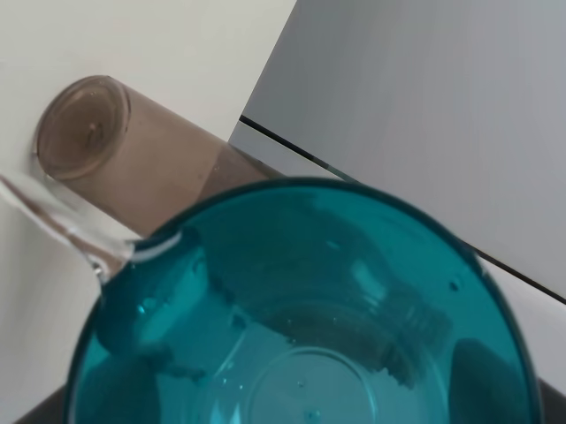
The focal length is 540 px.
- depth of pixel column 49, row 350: 40.5 cm
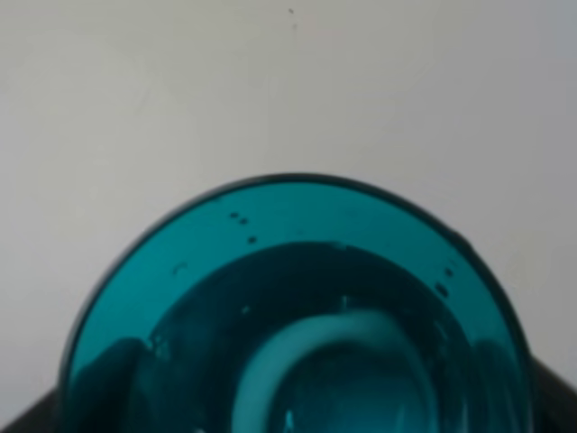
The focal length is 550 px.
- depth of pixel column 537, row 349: 15.7 cm
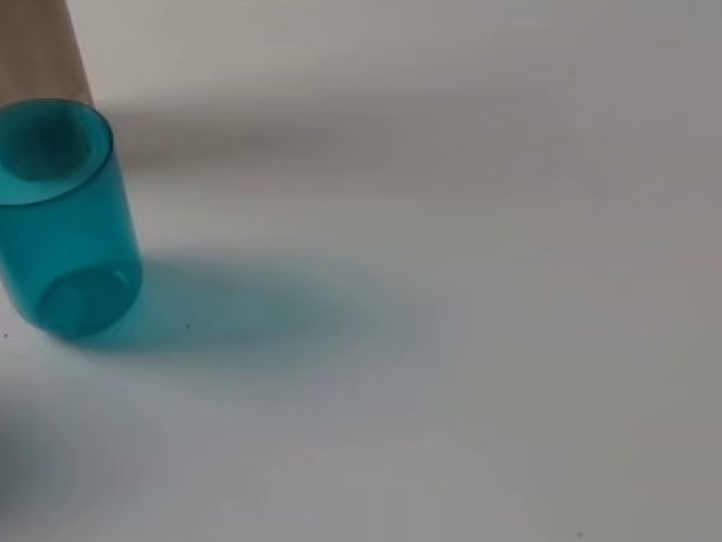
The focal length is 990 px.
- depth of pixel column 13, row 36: 49.1 cm
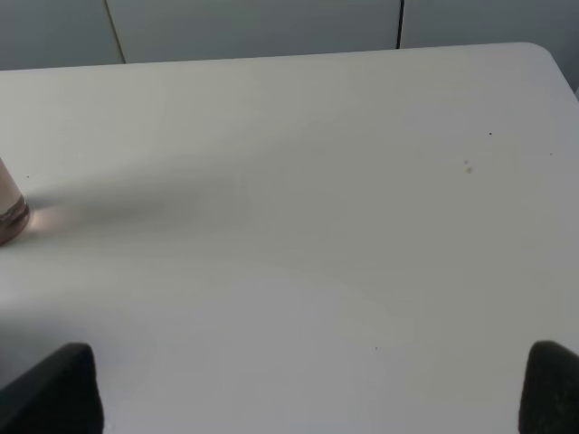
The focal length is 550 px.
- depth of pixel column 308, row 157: 53.7 cm
